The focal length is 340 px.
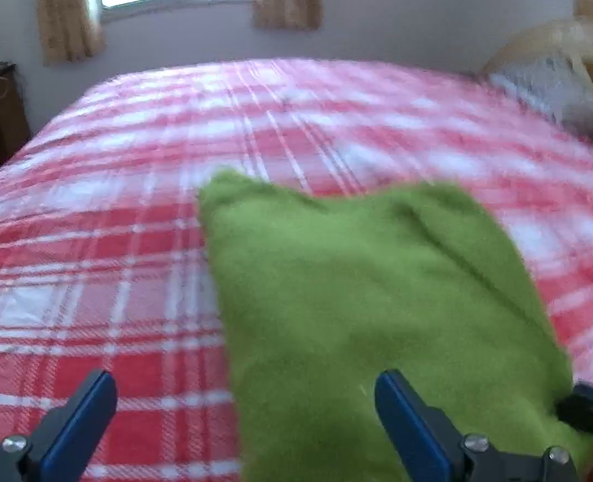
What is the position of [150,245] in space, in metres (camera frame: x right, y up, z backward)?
(-0.116, -0.002, -0.252)

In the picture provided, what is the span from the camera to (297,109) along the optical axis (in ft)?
1.829

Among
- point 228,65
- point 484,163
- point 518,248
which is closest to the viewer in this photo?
point 518,248

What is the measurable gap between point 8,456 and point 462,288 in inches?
8.87

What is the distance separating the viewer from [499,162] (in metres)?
0.455

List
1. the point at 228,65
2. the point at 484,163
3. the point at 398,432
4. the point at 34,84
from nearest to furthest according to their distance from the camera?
the point at 398,432
the point at 484,163
the point at 228,65
the point at 34,84

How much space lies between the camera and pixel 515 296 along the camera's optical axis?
0.599ft

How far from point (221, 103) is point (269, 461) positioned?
61.1cm

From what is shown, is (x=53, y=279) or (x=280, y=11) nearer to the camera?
(x=53, y=279)

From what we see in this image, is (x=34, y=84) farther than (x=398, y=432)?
Yes

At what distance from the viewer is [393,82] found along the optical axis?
871mm

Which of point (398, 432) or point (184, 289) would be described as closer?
point (398, 432)

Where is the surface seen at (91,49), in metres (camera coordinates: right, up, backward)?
(-1.078, 1.135, -1.410)

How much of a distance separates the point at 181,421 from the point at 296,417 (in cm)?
7.0

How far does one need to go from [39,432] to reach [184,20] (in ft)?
6.877

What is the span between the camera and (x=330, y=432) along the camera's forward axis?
0.360ft

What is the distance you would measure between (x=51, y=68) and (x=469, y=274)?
88.71 inches

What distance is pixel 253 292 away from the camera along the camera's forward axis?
0.534 ft

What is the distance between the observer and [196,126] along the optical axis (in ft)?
1.598

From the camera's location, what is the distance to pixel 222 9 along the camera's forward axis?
158.9 centimetres

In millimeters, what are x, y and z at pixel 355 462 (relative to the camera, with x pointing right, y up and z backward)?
(25, -80, -103)

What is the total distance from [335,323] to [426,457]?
0.086 metres

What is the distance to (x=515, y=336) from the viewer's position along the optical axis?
6.50 inches
